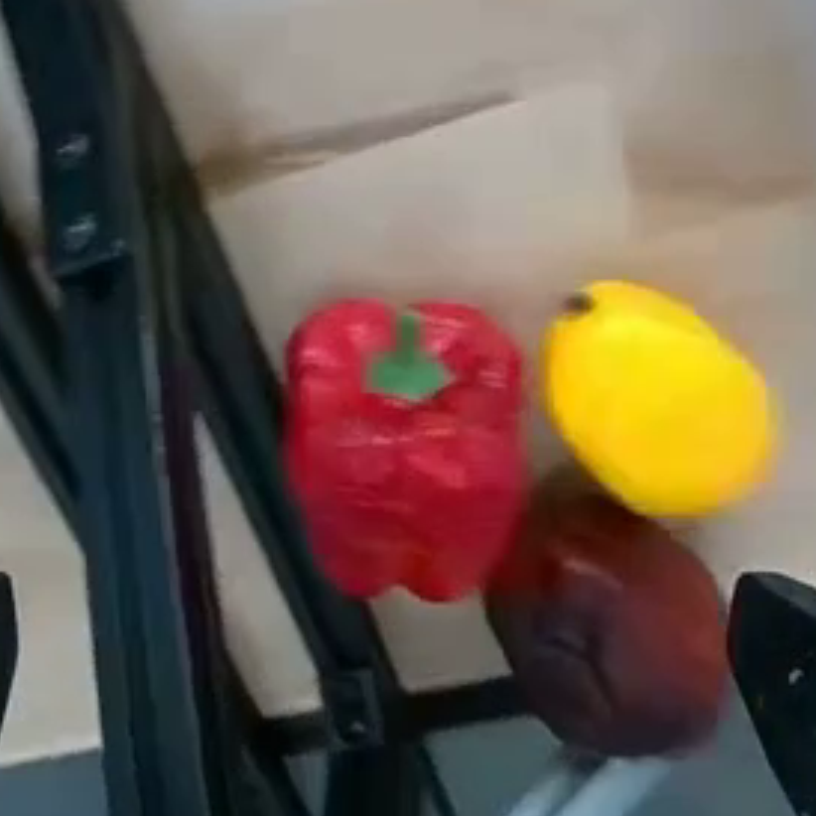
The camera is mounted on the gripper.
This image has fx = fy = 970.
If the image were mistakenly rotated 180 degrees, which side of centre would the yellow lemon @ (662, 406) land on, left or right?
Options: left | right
left
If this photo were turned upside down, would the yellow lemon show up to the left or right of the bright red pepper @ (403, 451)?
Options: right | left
left
